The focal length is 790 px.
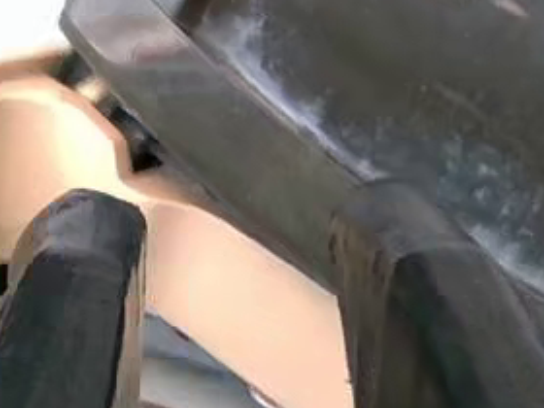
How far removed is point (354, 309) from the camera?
9.3cm

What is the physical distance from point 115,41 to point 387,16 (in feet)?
0.386

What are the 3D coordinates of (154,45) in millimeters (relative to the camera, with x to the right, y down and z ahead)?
(-51, -69, 337)

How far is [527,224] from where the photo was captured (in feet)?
1.060

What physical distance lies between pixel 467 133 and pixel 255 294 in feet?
0.363

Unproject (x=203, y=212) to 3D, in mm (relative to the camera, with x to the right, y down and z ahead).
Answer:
(-30, 3, 343)

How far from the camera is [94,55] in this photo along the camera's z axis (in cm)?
34.8

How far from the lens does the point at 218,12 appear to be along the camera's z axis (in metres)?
0.335

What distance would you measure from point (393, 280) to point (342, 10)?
26.0 centimetres

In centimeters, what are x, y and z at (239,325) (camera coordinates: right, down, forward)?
(-1.5, 5.3, 35.5)

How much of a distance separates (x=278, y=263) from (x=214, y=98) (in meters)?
0.075

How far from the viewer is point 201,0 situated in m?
0.335

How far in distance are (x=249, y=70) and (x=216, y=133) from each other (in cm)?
3.0

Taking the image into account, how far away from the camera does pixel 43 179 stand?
34.9 centimetres

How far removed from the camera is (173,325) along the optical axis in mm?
375

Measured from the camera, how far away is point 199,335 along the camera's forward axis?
1.195 feet

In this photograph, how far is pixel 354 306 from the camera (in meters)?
0.093

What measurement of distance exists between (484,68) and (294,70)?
0.244 ft
